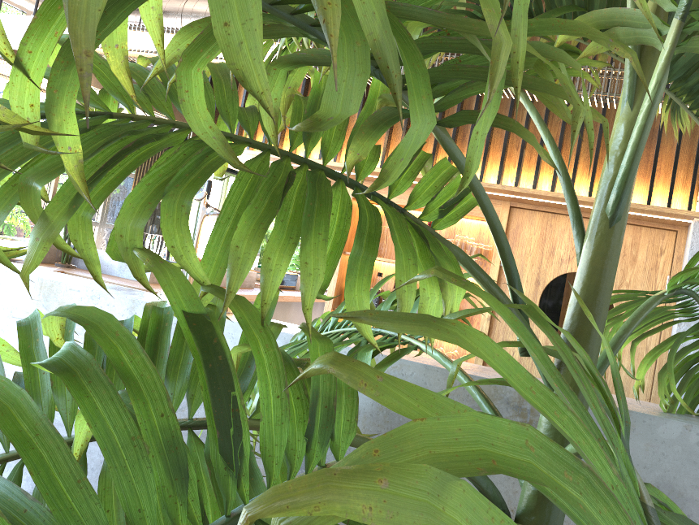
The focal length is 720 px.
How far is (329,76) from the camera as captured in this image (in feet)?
1.59

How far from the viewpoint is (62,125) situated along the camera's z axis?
0.80 metres

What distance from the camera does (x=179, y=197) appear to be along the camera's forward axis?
951 millimetres

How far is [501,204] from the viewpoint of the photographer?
444 cm

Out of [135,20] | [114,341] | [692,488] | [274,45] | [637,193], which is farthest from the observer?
[135,20]

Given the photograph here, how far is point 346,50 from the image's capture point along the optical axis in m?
0.50

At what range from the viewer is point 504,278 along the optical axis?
443cm

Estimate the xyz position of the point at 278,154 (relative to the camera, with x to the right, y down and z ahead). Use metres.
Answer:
(-0.11, -0.17, 1.16)

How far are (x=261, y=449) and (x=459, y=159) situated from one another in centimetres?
48

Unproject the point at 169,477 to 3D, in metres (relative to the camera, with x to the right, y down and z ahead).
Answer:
(-0.19, 0.22, 0.78)

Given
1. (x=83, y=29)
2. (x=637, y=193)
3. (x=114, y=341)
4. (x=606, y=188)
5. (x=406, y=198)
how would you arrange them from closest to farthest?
(x=83, y=29) < (x=114, y=341) < (x=606, y=188) < (x=637, y=193) < (x=406, y=198)

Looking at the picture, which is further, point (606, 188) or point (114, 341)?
point (606, 188)

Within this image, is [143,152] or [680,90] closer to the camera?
[143,152]

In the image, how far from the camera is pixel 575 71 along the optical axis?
58.2 inches

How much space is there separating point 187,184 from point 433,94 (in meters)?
0.34

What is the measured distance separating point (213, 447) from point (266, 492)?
0.52 m

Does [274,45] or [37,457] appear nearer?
[37,457]

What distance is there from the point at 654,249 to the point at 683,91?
277 centimetres

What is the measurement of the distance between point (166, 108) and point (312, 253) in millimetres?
394

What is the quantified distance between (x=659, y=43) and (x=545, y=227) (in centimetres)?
333

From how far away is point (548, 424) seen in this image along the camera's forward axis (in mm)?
1276

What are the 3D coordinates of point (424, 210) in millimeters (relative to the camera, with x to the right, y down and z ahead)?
(129, -89, 1231)

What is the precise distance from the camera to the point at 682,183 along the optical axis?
3.64 meters
